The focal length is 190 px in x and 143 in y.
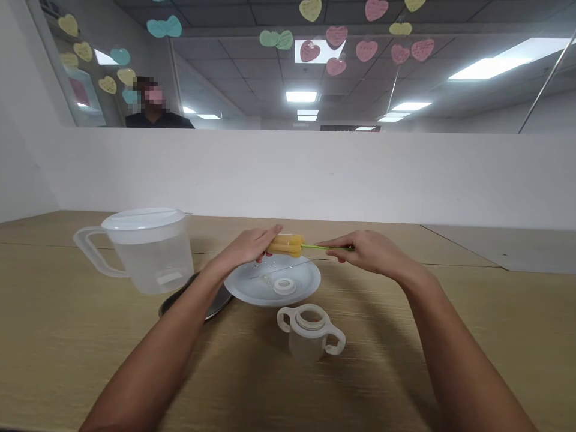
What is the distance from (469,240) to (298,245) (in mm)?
849

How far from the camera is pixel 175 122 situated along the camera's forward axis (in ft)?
4.57

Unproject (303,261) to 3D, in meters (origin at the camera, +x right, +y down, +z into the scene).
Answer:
(0.036, 0.142, 0.452)

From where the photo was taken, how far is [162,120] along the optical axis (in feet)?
4.39

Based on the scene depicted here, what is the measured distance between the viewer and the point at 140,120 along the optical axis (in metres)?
1.34

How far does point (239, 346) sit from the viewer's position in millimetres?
297

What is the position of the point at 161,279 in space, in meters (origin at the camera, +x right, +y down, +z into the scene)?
(-0.293, 0.194, 0.435)

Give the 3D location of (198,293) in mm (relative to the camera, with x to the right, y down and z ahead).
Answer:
(-112, 128, 236)

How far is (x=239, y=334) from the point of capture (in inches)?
12.47

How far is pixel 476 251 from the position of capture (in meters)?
0.71

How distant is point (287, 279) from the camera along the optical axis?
0.42m

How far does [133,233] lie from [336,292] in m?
0.44

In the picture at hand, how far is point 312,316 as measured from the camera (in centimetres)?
25.9

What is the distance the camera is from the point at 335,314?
1.206 feet
